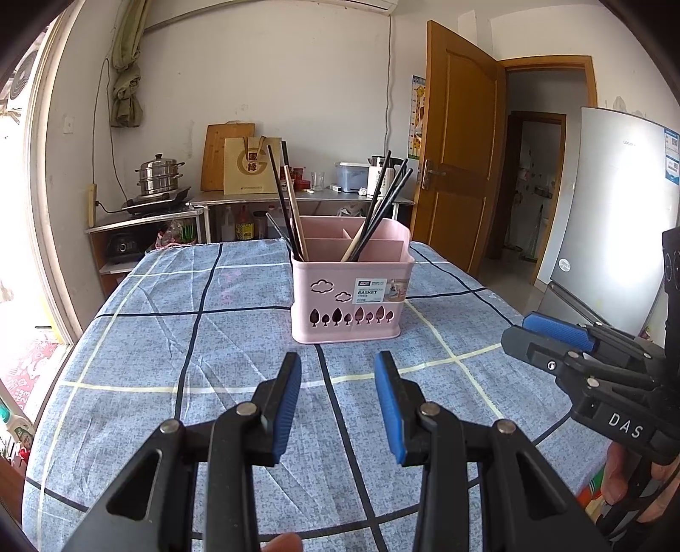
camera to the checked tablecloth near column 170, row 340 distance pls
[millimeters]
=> It's about 294 mm away.
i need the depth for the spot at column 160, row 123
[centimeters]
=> Roughly 111.2 cm from the viewpoint.
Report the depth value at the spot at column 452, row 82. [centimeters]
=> That's 106.0 cm.
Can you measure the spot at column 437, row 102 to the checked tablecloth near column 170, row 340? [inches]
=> Estimated: 63.3 in.
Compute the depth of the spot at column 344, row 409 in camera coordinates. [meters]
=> About 0.239 m from the camera.
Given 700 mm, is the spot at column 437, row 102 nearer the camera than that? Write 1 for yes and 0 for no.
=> 0
